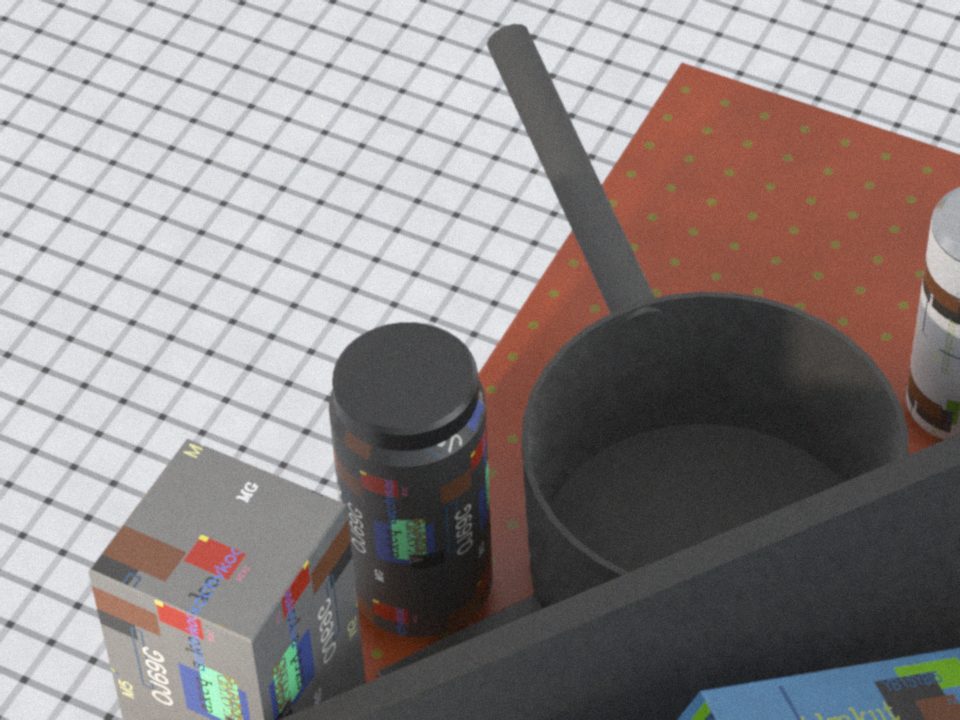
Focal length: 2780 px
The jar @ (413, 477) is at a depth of 1.2 m.
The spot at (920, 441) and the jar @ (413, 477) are 0.3 m apart.
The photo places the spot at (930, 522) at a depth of 1.1 m.
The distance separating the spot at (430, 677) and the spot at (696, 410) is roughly 0.3 m.
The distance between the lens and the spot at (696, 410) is 1.3 m.
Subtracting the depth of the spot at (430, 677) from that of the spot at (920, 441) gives 0.3 m.
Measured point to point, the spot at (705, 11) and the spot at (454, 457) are 1.5 m apart.
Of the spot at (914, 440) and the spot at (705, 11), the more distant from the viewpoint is the spot at (705, 11).
